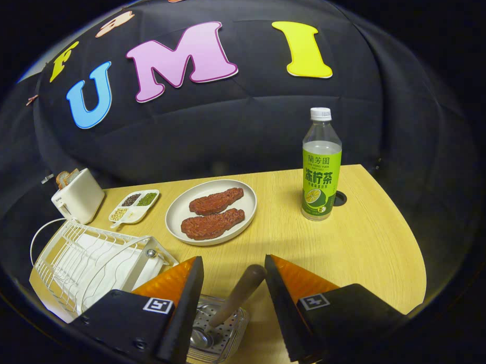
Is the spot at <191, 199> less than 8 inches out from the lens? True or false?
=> False.
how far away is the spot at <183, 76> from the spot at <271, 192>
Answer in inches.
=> 18.2
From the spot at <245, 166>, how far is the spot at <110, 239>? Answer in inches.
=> 18.5
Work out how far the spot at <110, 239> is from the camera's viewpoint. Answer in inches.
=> 11.8
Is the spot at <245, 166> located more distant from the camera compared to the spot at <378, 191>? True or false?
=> True.
